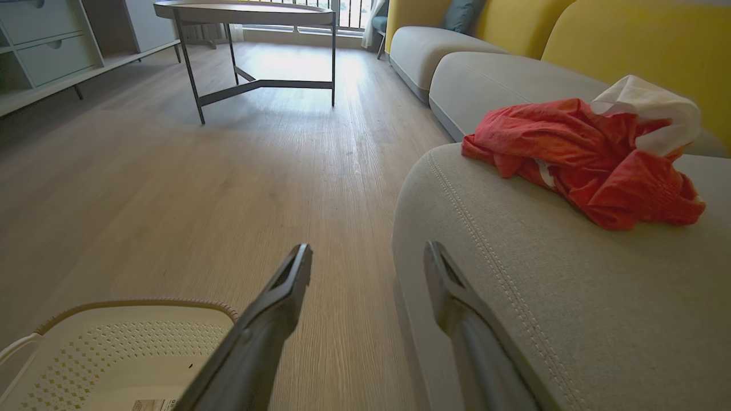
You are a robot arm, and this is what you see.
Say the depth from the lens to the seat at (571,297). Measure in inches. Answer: Approximately 9.1 inches.
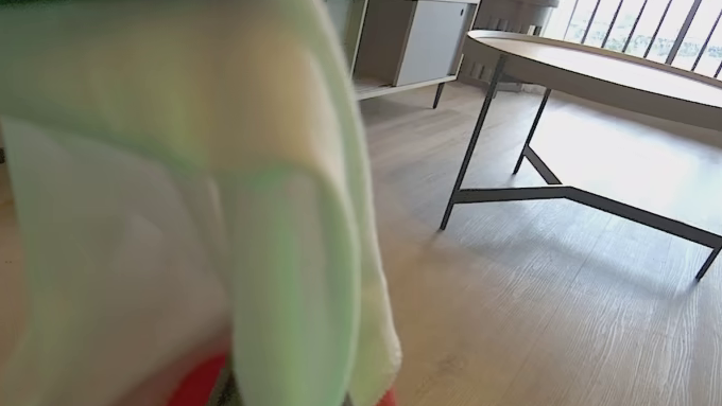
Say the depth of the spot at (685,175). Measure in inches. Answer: Approximately 96.7 inches.
